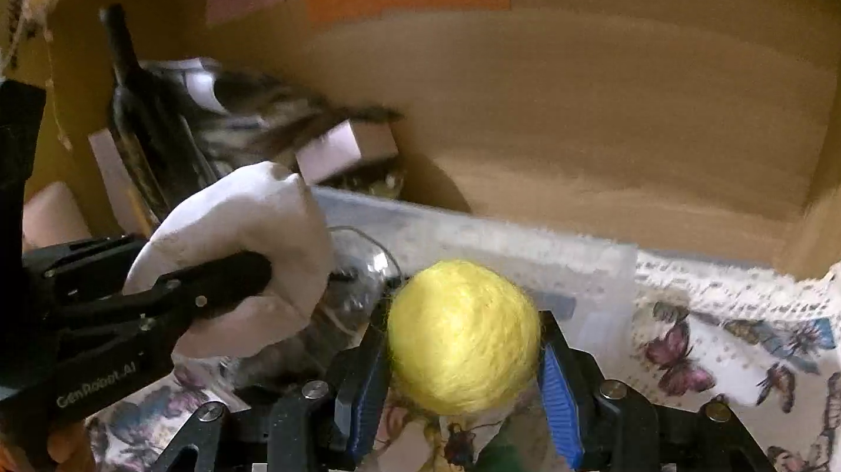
### Edge to edge, how wide is the yellow ball at (x=462, y=330)? I need it in inches.
Around 1.7 in.

### nearer the camera? the yellow ball at (x=462, y=330) or the white cloth at (x=263, y=210)
The yellow ball.

